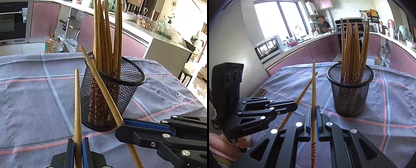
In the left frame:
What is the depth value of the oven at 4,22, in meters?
1.686 m.
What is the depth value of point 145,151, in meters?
0.211 m.
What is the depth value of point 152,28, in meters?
1.054 m.
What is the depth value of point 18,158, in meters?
0.136 m.
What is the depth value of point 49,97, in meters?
0.241 m.
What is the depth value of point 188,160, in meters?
0.078 m.
